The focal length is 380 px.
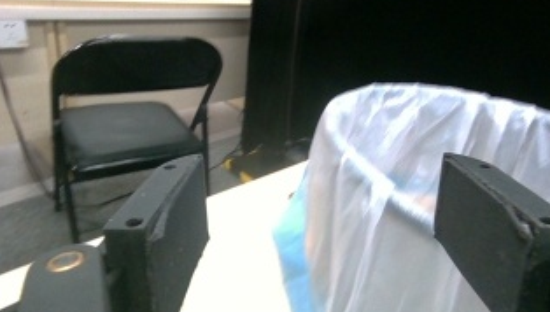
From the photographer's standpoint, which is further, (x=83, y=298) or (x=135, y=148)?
(x=135, y=148)

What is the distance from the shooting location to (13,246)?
4.149 feet

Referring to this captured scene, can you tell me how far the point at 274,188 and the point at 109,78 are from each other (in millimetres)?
595

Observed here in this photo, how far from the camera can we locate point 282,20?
1613mm

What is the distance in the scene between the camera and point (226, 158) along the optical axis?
2000 mm

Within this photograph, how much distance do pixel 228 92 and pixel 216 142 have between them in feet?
0.956

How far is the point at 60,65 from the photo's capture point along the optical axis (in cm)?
88.6

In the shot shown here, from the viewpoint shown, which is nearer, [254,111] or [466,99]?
[466,99]

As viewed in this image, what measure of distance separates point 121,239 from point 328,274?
0.461 feet

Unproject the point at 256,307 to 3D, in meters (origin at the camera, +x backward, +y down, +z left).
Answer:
(-0.424, 0.169, 0.020)

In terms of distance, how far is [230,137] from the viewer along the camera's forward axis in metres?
2.212

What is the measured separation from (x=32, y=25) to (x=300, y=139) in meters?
1.215

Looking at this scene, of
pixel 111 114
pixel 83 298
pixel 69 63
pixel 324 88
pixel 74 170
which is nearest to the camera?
pixel 83 298

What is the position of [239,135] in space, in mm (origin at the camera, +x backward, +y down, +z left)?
(-2255, -119, 210)

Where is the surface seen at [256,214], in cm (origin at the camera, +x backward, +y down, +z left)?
(-57.0, 8.8, 2.7)

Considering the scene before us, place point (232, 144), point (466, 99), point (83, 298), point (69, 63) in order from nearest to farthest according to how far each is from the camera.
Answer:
1. point (83, 298)
2. point (466, 99)
3. point (69, 63)
4. point (232, 144)

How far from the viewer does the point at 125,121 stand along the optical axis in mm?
1263

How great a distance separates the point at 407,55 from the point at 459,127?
1254mm

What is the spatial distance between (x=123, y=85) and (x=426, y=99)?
2.912 feet

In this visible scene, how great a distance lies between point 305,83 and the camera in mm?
1848

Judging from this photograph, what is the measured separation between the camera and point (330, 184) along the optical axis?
195 millimetres

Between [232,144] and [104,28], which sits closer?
[104,28]

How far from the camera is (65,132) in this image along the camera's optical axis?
1151 mm
